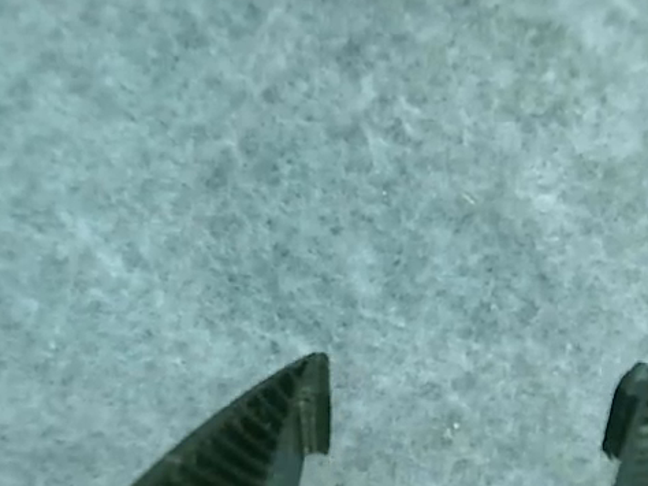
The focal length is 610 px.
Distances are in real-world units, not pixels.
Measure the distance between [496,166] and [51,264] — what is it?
95 mm

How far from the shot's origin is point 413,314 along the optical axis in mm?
131

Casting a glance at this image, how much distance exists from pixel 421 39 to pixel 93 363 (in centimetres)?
9.6

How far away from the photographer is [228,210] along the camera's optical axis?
5.18 inches

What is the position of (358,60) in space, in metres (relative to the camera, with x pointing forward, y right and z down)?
(0.130, 0.007, -0.038)

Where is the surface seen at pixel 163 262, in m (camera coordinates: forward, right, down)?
(0.132, -0.033, 0.004)

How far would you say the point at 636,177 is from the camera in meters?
0.13

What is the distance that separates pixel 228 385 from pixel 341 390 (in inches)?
0.93

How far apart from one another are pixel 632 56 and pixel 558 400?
76 millimetres

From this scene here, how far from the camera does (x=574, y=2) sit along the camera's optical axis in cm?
12.9

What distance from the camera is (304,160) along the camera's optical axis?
0.13 m

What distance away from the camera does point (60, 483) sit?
0.13 metres

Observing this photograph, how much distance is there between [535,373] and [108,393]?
90mm

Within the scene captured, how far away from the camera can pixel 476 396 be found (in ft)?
0.43

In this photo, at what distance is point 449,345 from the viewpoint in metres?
0.13

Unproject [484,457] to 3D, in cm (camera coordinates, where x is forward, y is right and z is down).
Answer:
(13.1, 3.5, 4.7)

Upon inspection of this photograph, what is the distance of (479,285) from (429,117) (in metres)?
0.04

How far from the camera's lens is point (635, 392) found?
0.10 metres
